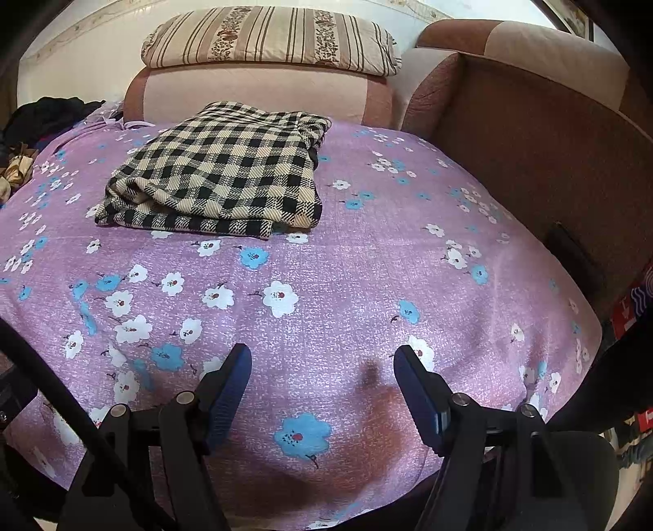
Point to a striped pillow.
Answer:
(269, 36)

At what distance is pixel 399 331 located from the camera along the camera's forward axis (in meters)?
0.157

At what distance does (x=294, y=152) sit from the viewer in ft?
0.743

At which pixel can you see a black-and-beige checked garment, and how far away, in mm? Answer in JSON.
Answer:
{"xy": [220, 179], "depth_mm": 212}

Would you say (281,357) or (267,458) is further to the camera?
(281,357)

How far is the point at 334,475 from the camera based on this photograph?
9.6 cm

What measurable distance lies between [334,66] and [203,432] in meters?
0.781

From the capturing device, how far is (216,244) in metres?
0.187

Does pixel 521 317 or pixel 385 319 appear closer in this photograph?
pixel 385 319

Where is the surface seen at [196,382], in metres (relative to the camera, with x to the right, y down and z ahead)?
(-0.066, 0.053, 0.112)

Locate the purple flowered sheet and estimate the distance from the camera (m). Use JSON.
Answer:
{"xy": [347, 266], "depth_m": 0.194}

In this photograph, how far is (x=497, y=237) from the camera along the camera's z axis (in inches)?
11.28

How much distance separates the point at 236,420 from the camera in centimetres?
10.6

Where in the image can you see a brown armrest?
(550, 135)

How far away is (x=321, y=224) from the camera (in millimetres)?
234

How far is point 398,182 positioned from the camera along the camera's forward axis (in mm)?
340

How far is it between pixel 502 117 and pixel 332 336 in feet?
2.307

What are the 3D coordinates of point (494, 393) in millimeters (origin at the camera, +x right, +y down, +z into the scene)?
(114, 75, 125)

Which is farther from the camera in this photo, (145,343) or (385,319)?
(385,319)

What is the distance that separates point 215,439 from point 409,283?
0.170 m

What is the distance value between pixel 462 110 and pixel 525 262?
588 mm
